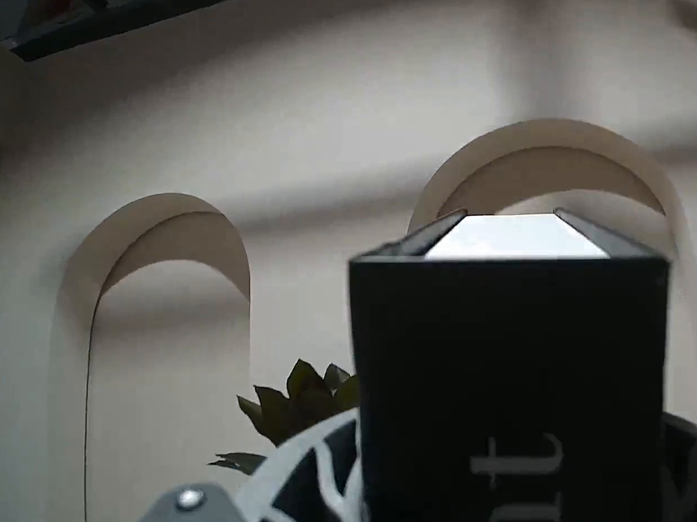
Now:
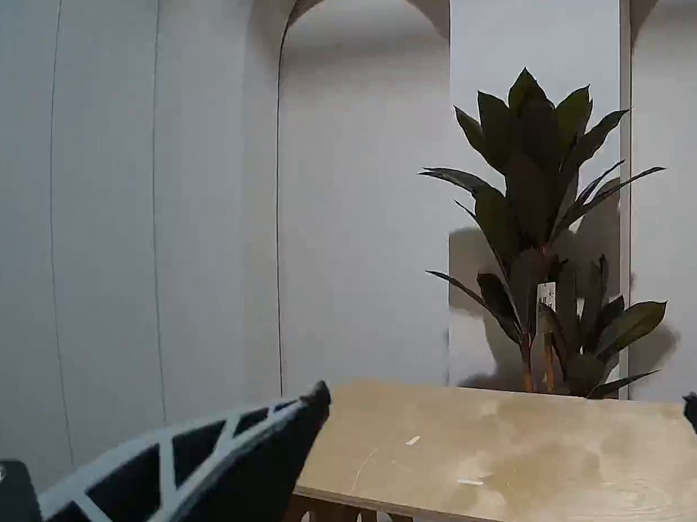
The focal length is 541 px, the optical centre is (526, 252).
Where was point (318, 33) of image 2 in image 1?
[128, 302]
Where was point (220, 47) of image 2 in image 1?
[30, 318]
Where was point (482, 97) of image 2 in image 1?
[258, 389]
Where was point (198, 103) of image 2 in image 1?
[8, 374]
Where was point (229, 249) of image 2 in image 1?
out of view
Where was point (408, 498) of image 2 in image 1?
out of view
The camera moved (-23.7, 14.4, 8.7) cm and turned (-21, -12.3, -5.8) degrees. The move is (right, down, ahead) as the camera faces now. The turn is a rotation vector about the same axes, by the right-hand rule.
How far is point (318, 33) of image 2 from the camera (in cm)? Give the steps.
Match in image 1: (128, 302)
Lens distortion: too large to triangulate
Estimated depth: about 192.1 cm
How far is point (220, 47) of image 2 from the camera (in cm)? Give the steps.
Match in image 1: (30, 318)
Lens distortion: too large to triangulate
Estimated depth: about 179.1 cm
